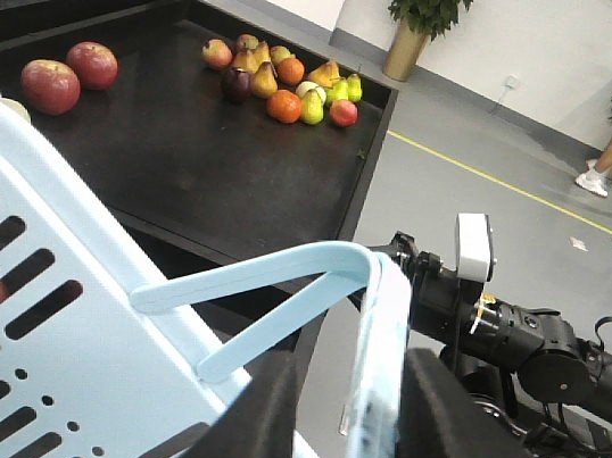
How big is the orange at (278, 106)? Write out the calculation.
Actual size ≈ 8.6 cm
Edges: (266, 106), (300, 106)
Apparent size = 300 - 266 = 34 px
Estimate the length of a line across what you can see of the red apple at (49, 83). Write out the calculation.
Actual size ≈ 9.3 cm
Edges: (41, 110), (57, 62)
Apparent size = √((57 - 41)² + (110 - 62)²) = 51 px
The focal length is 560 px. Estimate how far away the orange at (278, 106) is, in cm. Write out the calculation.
Depth = focal length · actual size / apparent size = 560 · 8.6 / 34 = 141.6 cm
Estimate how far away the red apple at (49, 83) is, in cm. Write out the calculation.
Depth = focal length · actual size / apparent size = 560 · 9.3 / 51 = 102.1 cm
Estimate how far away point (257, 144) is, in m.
1.277
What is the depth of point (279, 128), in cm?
140.1
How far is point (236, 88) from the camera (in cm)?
139.7
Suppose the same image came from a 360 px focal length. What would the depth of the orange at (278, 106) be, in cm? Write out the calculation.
Depth = focal length · actual size / apparent size = 360 · 8.6 / 34 = 91.1 cm
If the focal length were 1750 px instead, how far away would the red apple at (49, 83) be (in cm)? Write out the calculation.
Depth = focal length · actual size / apparent size = 1750 · 9.3 / 51 = 319.1 cm
